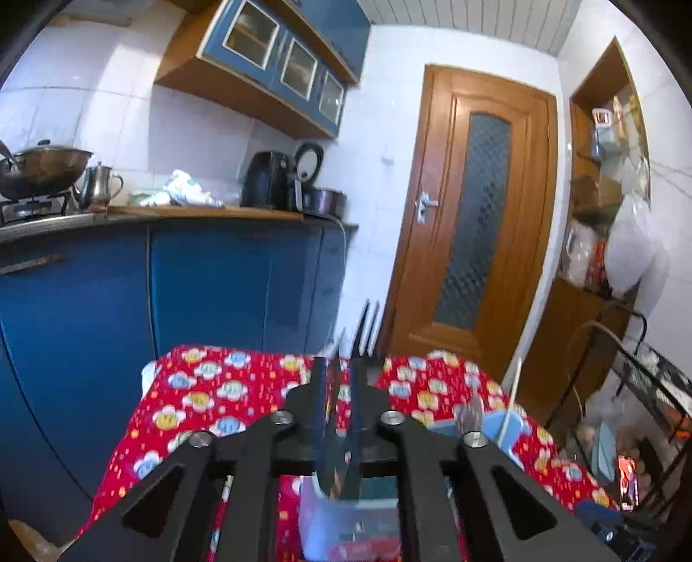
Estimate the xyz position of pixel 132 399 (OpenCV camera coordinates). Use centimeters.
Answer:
(-50.6, 25.1, 47.1)

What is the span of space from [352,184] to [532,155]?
111.3 cm

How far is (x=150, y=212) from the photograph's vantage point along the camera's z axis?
426mm

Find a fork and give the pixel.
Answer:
[358, 341]

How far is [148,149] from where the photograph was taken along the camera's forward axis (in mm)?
717

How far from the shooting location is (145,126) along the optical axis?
0.658m

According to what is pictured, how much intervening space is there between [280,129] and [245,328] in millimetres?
1191

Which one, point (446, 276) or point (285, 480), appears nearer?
point (285, 480)

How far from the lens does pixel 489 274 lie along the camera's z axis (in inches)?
52.26

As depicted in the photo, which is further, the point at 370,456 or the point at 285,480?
the point at 285,480

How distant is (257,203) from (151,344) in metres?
0.784

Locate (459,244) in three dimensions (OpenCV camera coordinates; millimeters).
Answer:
(657, -286, 1350)

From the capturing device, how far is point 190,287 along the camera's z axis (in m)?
0.601

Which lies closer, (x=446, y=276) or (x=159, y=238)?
(x=159, y=238)

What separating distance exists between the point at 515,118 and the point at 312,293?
1557mm

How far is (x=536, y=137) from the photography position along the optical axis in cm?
101.7

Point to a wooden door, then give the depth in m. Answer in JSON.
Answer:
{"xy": [480, 216], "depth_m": 1.274}

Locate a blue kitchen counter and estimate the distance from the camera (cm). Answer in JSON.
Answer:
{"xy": [173, 268], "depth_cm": 53.8}

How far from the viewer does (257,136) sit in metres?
1.230

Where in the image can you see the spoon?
[333, 411]

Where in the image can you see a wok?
(39, 169)

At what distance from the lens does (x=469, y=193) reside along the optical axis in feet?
4.152
